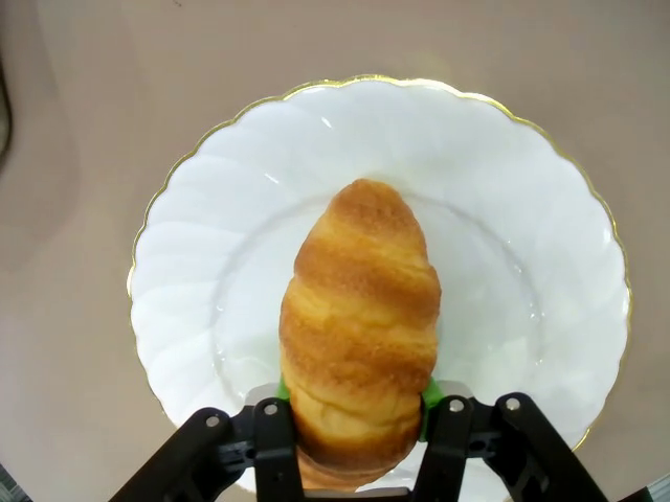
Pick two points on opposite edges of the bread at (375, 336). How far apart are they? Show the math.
Actual size ≈ 4.9 cm
Edge pixels: (278, 331), (437, 340)
Size in pixels = √((437 - 278)² + (340 - 331)²) = 159 px
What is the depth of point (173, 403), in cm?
17.4
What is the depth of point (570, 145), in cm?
12.0
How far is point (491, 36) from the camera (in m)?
0.113
